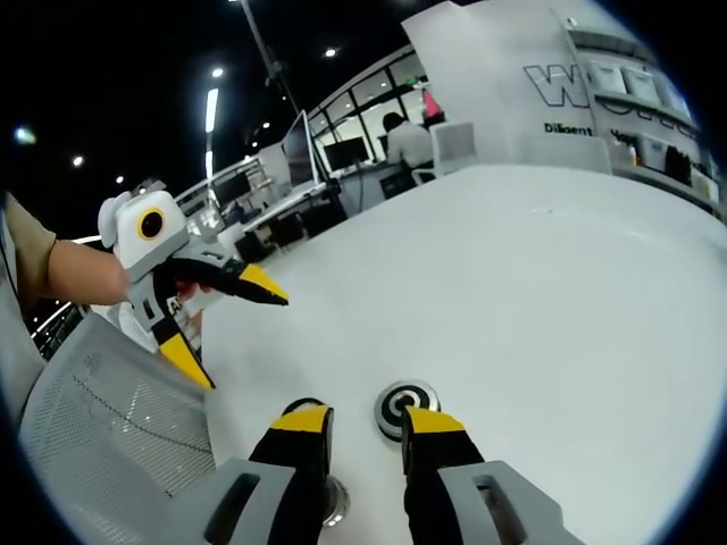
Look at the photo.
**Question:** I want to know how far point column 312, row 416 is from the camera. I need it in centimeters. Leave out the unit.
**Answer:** 9.5

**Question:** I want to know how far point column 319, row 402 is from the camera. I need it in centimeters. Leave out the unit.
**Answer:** 18.0

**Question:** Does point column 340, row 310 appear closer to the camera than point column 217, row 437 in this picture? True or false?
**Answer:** false

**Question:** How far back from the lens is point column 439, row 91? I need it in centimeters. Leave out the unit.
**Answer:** 173.2

